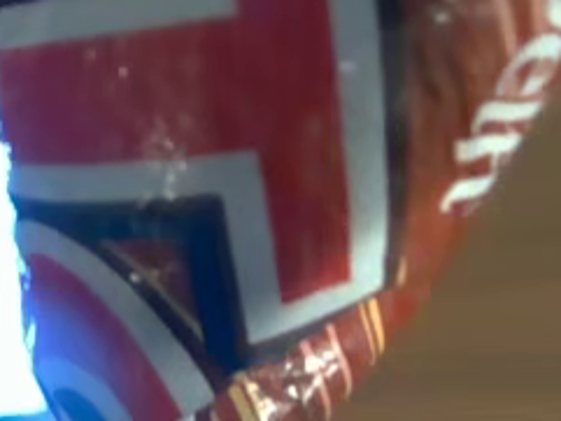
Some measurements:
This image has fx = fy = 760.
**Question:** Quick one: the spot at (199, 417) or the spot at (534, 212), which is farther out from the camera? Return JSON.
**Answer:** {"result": "spot at (534, 212)"}

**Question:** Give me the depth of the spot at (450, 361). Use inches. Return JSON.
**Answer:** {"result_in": 8.8}

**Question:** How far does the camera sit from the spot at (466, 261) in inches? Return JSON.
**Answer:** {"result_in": 9.1}

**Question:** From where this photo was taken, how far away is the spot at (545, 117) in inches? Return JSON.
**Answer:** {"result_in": 9.5}

